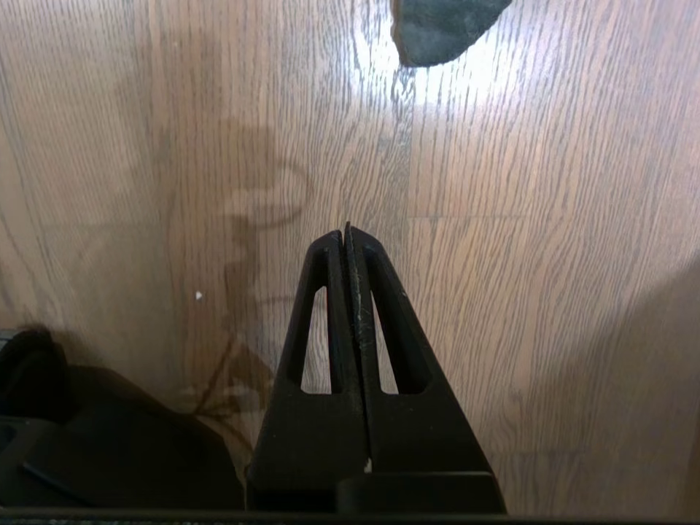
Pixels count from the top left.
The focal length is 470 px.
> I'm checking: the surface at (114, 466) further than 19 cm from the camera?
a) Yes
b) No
a
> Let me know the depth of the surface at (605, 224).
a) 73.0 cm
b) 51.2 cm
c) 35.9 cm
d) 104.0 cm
b
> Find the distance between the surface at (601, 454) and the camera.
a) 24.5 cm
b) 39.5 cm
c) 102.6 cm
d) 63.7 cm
d
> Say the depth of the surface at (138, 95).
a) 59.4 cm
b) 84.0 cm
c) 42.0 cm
c
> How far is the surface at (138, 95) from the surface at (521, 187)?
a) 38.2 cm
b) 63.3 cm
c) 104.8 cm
a
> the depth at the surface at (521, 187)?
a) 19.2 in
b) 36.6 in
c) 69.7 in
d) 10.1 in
a
